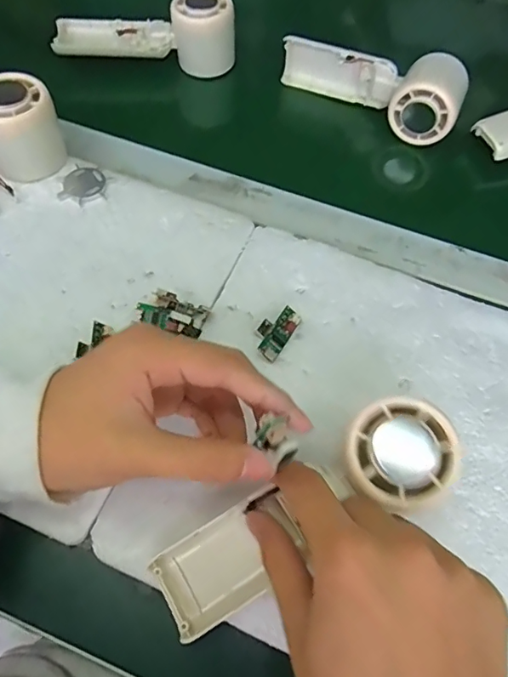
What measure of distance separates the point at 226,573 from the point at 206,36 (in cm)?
43.9

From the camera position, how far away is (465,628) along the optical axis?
0.585ft

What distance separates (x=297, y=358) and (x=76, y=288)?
15.9 cm

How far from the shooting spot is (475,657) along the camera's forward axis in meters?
0.176

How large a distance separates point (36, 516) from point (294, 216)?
0.276 m

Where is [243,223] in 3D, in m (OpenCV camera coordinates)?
(-0.008, -0.087, 0.377)

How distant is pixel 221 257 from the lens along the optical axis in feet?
1.174

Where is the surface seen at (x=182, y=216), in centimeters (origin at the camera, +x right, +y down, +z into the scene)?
(-5.3, -9.1, 36.9)

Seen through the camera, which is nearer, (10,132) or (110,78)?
(10,132)

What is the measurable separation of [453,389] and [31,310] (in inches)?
11.09

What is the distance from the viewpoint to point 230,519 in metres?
0.262

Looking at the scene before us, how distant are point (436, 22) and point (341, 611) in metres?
0.833

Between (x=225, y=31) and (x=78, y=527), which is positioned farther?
(x=225, y=31)

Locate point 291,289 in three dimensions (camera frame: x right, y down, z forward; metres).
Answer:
(0.026, -0.034, 0.348)

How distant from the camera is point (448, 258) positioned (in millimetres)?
380

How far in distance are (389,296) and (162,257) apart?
0.534ft

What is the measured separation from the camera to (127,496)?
0.905 feet

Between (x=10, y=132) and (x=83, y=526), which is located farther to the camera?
(x=10, y=132)

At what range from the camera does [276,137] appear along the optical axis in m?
0.531

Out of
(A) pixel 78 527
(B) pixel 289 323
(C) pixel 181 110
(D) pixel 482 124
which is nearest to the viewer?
(A) pixel 78 527

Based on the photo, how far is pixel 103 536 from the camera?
0.271 meters

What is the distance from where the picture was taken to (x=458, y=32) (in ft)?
2.441

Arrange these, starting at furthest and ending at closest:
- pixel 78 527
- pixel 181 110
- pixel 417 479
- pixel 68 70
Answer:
pixel 181 110 > pixel 68 70 > pixel 78 527 > pixel 417 479
